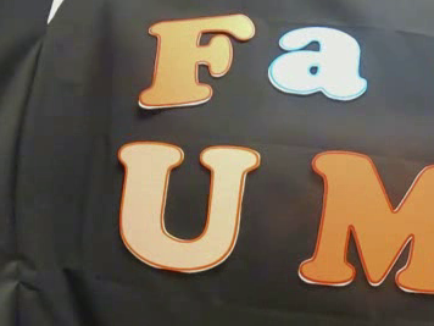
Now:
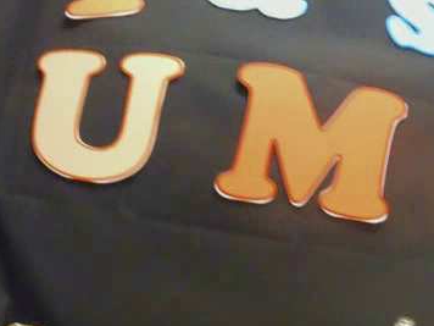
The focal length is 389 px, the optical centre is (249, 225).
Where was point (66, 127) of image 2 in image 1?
[152, 220]
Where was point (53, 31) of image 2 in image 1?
[127, 120]
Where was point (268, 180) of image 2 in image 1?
[348, 263]
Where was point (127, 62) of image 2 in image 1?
[205, 156]
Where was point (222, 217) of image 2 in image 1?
[306, 300]
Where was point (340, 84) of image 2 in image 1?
[408, 165]
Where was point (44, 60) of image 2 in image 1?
[124, 152]
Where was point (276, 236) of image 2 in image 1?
[356, 314]
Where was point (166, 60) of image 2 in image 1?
[243, 153]
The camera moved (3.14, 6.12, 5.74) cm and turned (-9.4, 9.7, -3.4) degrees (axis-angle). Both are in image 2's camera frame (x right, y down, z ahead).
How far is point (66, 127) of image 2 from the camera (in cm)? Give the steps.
In image 1: (152, 220)
Lens distortion: too large to triangulate
Depth by eye ≈ 74.3 cm
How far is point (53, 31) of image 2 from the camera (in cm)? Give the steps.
In image 1: (127, 120)
Lens distortion: too large to triangulate
Depth by eye ≈ 70.7 cm
